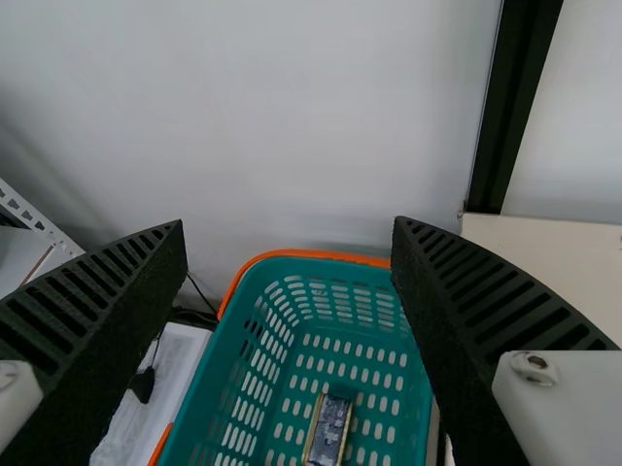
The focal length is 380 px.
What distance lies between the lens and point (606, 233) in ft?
1.373

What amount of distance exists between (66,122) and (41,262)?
0.321m

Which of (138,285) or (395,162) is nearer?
(138,285)

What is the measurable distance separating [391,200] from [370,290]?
0.446ft

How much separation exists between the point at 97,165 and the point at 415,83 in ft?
1.877

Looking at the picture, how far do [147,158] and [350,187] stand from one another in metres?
0.340

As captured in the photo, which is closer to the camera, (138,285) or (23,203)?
(138,285)

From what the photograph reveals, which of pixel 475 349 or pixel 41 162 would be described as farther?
pixel 41 162

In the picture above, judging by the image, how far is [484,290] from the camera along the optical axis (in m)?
0.092

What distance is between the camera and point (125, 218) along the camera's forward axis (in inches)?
32.66

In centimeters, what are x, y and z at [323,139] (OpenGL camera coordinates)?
(1.5, 11.5, -49.7)

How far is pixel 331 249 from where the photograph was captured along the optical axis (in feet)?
2.335

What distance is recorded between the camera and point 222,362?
0.472 metres

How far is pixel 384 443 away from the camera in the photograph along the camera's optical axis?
1.759ft

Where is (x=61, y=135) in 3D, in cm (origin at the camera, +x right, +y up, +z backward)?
(-42.2, 15.5, -63.4)

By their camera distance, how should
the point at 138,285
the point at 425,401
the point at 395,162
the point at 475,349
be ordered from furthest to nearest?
1. the point at 395,162
2. the point at 425,401
3. the point at 138,285
4. the point at 475,349

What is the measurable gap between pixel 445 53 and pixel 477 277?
1.117 ft

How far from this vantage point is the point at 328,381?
604 mm

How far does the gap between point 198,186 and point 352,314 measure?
338mm

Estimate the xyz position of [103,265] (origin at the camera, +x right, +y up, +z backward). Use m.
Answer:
(-0.056, -0.010, -0.102)

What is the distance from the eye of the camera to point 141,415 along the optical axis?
2.231 ft

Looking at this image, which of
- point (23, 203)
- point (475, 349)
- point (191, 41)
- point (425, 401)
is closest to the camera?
point (475, 349)

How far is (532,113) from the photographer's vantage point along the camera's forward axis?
0.401 meters
